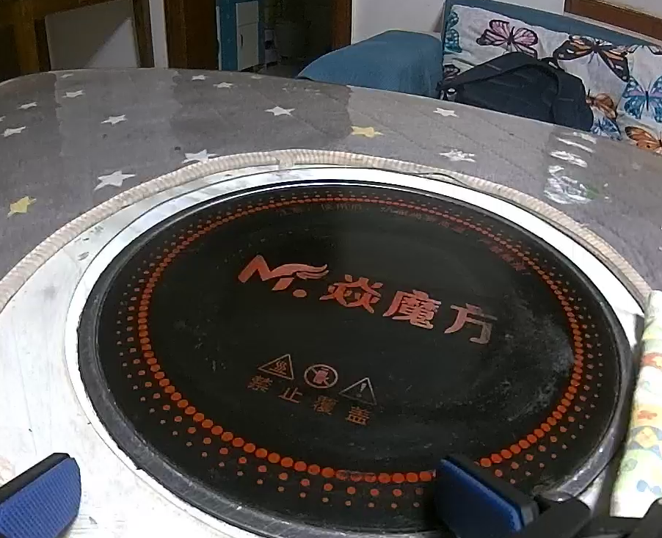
Give me the range from the camera to the surface at column 355, row 468. Use a full sentence.
The image puts the surface at column 355, row 468 at a depth of 5.9 inches.
Distance, the surface at column 467, row 59 to the surface at column 549, row 294? Use a full sentence.
Measured point to point, the surface at column 467, row 59 and the surface at column 549, row 294 are 60.5 inches apart.
How far back from the lens is the surface at column 549, row 294? Use a full sentence.
The surface at column 549, row 294 lies at roughly 9.2 inches from the camera.
How far from the surface at column 169, row 47 is the surface at column 650, row 301? Use a full sentence.
Measured in 3D, the distance from the surface at column 650, row 301 to the surface at column 169, row 47 is 97.2 inches.
What's the depth to the surface at column 467, row 59? Use a full sentence.
Seen from the camera, the surface at column 467, row 59 lies at a depth of 62.1 inches.
Depth reading at the surface at column 169, row 47? Use a full sentence.
The surface at column 169, row 47 is at a depth of 90.1 inches.
Say which is nearer to the lens: the surface at column 650, row 301 or the surface at column 122, row 5. Use a full sentence.
Comparing the surface at column 650, row 301 with the surface at column 122, row 5, the nearer to the camera is the surface at column 650, row 301.
